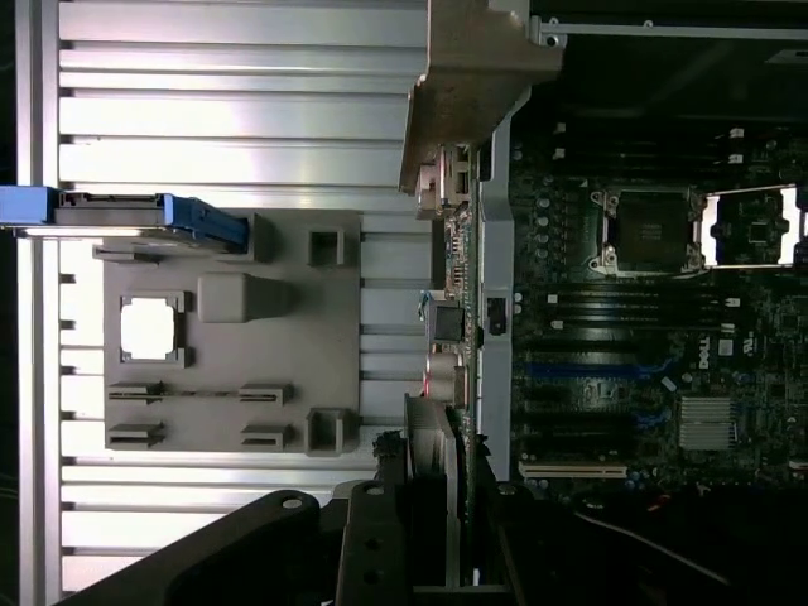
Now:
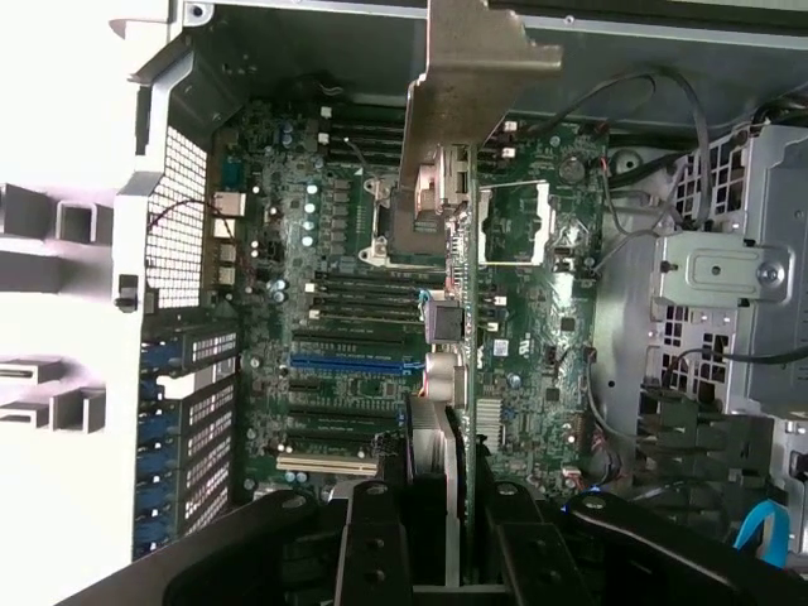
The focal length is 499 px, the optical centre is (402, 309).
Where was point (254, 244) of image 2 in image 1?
hidden
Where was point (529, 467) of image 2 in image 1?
[757, 462]
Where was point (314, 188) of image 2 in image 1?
[547, 202]
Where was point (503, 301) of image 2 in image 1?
[736, 302]
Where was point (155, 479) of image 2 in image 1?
hidden
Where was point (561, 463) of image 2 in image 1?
[787, 457]
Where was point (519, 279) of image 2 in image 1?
[741, 280]
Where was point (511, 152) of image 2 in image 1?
[740, 158]
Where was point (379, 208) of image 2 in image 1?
[608, 219]
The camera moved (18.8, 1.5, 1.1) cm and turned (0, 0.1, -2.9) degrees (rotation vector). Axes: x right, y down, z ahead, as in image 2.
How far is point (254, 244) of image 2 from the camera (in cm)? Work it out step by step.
Match in image 1: hidden, so can't triangulate
Depth by eye ≈ 38.5 cm
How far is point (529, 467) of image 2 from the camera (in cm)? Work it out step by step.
Match in image 1: (757, 462)
Lens distortion: small
Corrected for the turn = (757, 462) rotated by (0, -0.1, 2.9) degrees = (748, 480)
Parallax in x = 748 - 529 = 219 px
Pixels from centre = 748 - 402 = 346 px
Depth = (focal length * move right - pixels from centre * move ahead) / parallax = (499 * 18.8 - 346 * 1.1) / 219 = (9381.2 - 380.6) / 219 = 9000.6 / 219 = 41.1 cm
